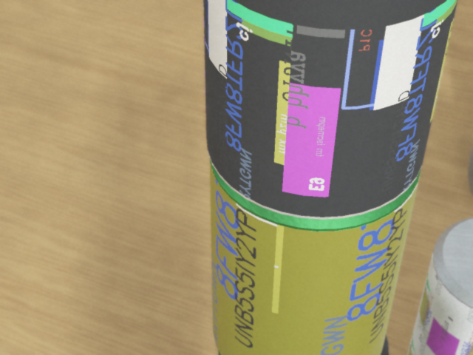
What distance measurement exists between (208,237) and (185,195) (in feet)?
0.142

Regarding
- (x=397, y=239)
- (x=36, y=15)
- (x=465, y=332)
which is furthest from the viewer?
(x=36, y=15)

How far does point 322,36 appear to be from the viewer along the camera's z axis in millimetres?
229

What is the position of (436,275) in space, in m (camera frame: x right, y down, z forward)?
(0.100, 0.049, 0.445)

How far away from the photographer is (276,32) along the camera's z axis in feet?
0.763

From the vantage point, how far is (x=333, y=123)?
24.9 centimetres

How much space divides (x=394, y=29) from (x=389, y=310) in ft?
0.498

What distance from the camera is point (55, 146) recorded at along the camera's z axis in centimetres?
68.2

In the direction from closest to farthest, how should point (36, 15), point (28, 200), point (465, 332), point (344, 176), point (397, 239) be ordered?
1. point (344, 176)
2. point (397, 239)
3. point (465, 332)
4. point (28, 200)
5. point (36, 15)

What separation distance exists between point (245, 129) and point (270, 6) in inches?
1.81

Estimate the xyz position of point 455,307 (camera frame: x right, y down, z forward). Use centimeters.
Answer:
(10.8, 6.4, 43.7)

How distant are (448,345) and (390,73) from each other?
25.4 cm

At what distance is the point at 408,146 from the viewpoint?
0.269 meters

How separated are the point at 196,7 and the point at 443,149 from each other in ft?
0.897

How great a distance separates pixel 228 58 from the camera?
0.251m

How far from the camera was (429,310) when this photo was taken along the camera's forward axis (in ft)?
1.515

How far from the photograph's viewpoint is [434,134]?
2.278 ft

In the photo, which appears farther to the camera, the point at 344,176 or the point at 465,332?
the point at 465,332

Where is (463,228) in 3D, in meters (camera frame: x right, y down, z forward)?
(0.117, 0.027, 0.460)

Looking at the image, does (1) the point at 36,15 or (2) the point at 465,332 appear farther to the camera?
(1) the point at 36,15

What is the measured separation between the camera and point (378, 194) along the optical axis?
0.904 ft

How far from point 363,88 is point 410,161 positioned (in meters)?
0.044

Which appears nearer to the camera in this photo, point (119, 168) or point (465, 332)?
point (465, 332)
